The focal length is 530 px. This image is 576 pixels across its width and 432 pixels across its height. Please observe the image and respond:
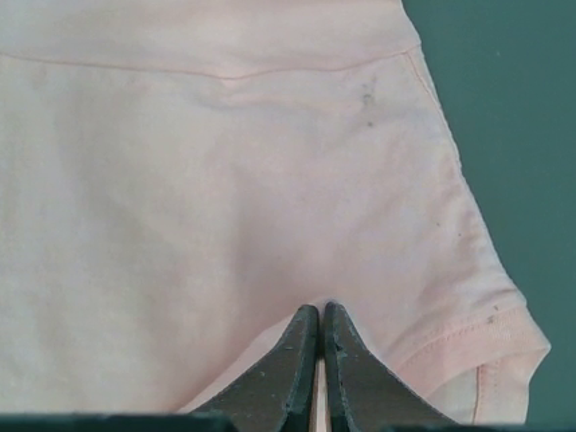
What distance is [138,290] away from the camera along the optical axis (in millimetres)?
214

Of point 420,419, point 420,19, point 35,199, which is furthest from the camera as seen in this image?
point 420,19

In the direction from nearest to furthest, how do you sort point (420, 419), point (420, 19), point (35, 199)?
point (420, 419)
point (35, 199)
point (420, 19)

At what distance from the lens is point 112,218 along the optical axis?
0.704 feet

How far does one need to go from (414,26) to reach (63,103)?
0.151 metres

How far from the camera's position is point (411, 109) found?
232 mm

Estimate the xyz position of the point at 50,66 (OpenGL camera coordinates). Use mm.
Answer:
(-91, 57, -214)

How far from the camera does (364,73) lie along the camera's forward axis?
231 mm

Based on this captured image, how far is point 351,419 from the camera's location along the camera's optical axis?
0.072m

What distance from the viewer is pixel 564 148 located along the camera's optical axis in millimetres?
246

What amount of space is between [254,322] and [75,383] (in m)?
0.073

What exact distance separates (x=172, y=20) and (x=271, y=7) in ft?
0.134

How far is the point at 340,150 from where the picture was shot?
22.8cm

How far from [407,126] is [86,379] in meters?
0.169

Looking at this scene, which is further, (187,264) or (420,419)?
(187,264)

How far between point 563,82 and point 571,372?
142 millimetres

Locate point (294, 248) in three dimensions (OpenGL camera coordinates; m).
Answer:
(0.003, -0.014, -0.224)

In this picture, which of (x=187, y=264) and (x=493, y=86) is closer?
(x=187, y=264)

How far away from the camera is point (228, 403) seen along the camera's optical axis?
0.267 ft

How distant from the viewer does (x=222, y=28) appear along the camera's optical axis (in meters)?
0.223

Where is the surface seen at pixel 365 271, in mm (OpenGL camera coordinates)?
(34, -24, -228)

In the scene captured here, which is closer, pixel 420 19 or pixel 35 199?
pixel 35 199

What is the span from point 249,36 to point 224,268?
0.318 feet
